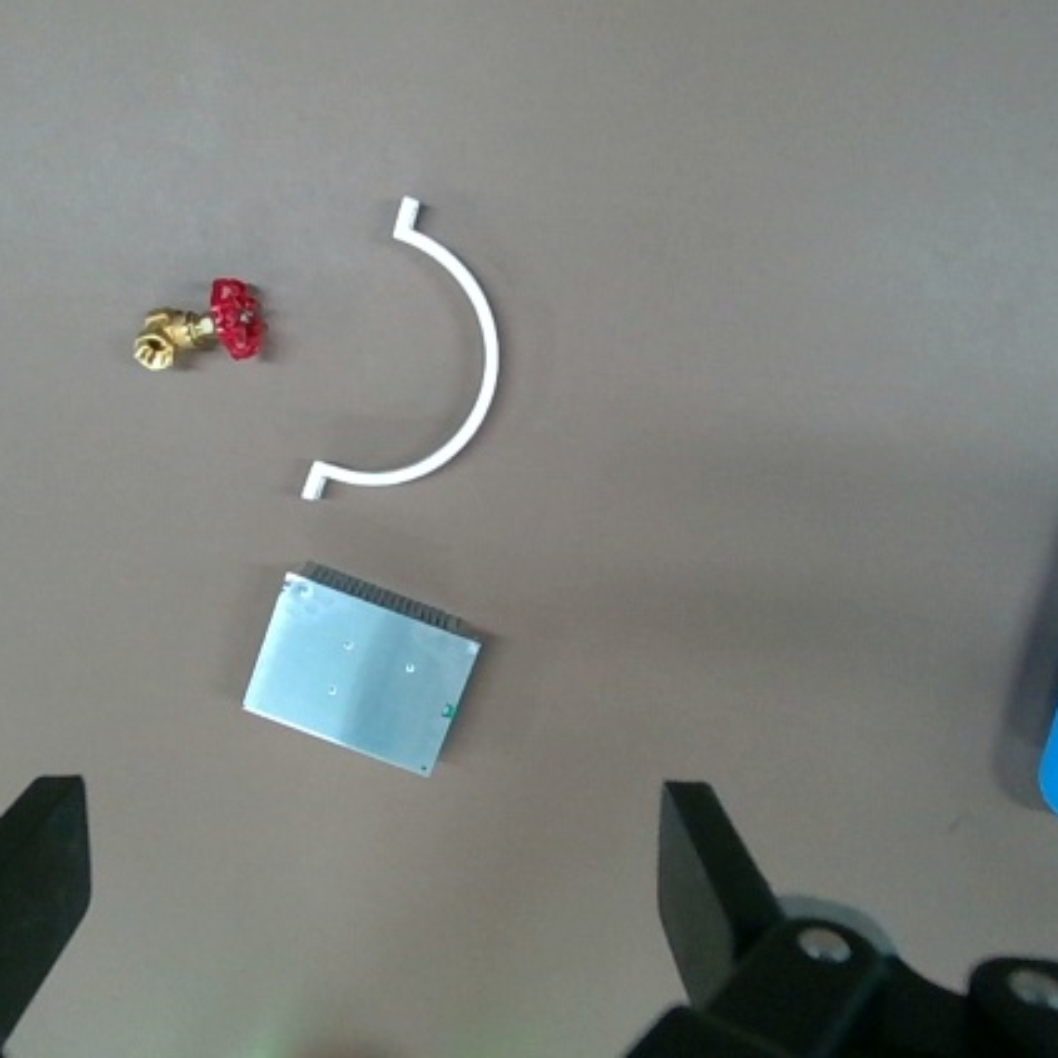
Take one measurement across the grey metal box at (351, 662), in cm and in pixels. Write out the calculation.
Real size ≈ 13.2 cm
Edges: (266, 631), (459, 703)
Apparent size = sqrt((459 - 266)^2 + (703 - 631)^2) = 206 px
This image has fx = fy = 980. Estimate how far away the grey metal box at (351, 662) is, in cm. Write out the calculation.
Depth = focal length * real size / apparent size = 980 * 13.2 / 206 = 62.8 cm
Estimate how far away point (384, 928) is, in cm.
69.1
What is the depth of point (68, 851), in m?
0.14
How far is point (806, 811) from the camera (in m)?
0.65
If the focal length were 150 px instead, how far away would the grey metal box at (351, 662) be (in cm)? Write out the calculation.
Depth = focal length * real size / apparent size = 150 * 13.2 / 206 = 9.6 cm
